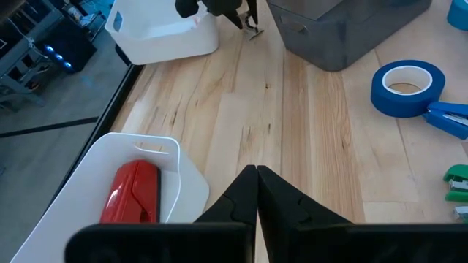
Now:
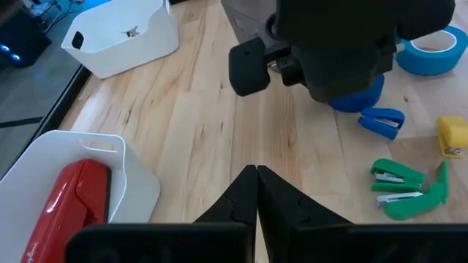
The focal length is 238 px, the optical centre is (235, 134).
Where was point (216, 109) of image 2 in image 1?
[261, 110]
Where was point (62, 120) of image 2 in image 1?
[113, 121]
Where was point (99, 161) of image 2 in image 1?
[150, 161]
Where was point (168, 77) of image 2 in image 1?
[211, 78]
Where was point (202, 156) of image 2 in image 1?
[250, 158]
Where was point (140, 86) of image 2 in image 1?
[184, 88]
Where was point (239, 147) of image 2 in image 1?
[288, 149]
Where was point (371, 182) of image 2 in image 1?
[445, 190]
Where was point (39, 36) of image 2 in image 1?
[86, 45]
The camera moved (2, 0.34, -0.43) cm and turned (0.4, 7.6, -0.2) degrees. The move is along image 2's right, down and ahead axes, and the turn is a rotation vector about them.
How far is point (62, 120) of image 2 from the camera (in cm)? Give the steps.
In image 1: (113, 121)
Lens distortion: small
Without the rotation = (113, 121) rotated by (-0.4, -7.6, 0.2) degrees = (70, 121)
Parallax in x = 70 − 62 = 8 px, too small to triangulate
Depth by eye ≈ 41.9 cm
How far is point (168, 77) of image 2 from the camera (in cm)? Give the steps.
In image 1: (211, 78)
Lens distortion: small
Without the rotation = (211, 78) rotated by (-0.4, -7.6, 0.2) degrees = (179, 78)
Parallax in x = 179 − 168 = 11 px
Pixels from centre = 179 − 235 = -56 px
Depth = (focal length × move right − pixels from centre × move ahead) ÷ parallax = (238 × 2 − (-56) × (-0.43)) ÷ 11 = (476 − 24.08) ÷ 11 = 451.92 ÷ 11 = 41.1 cm
